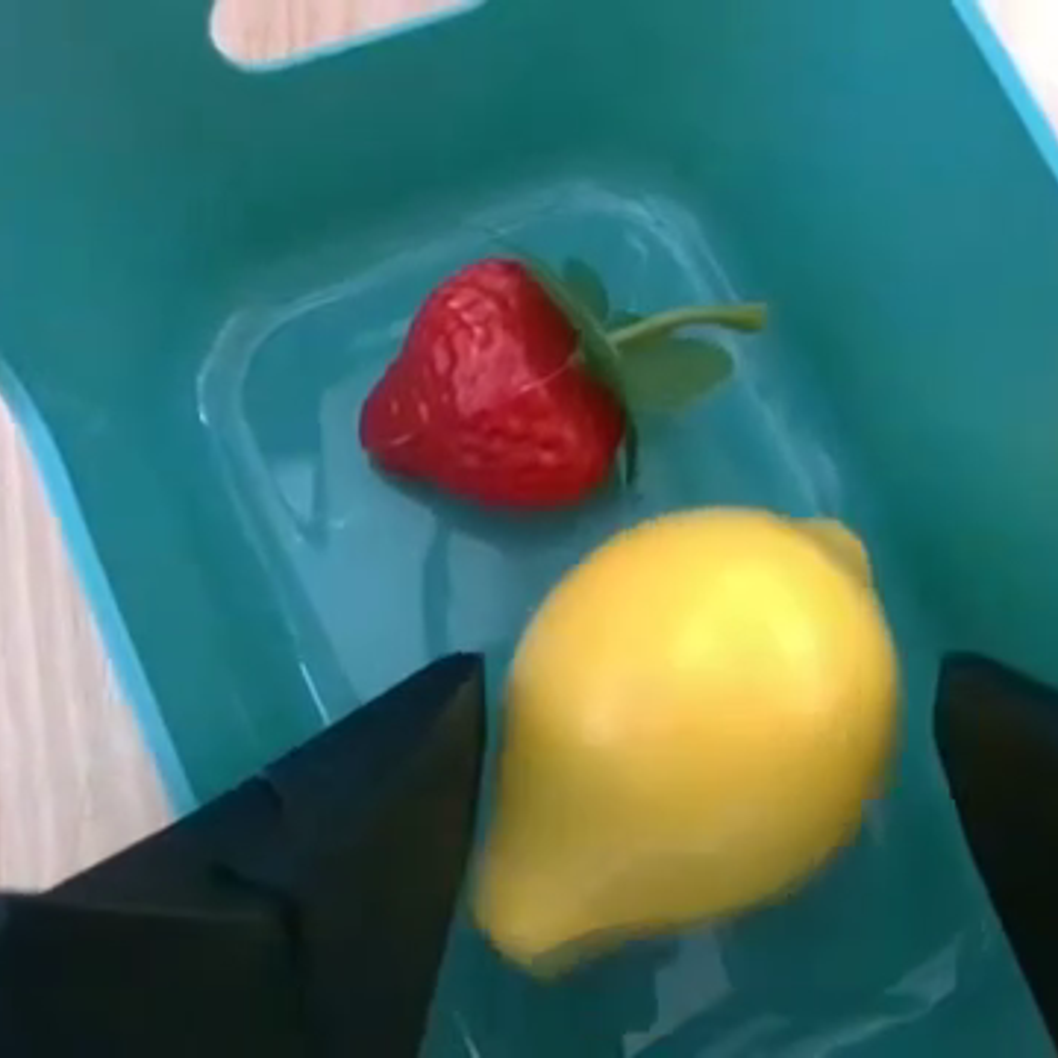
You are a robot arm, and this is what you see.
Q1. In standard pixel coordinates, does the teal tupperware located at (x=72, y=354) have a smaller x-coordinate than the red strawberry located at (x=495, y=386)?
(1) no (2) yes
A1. 2

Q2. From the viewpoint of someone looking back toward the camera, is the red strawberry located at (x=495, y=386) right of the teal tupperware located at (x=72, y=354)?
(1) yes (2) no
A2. 2

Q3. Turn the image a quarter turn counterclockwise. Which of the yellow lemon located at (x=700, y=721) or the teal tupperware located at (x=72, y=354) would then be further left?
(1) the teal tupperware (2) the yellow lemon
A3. 1

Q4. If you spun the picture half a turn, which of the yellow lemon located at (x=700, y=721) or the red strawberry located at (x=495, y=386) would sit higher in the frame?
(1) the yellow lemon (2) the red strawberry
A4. 1

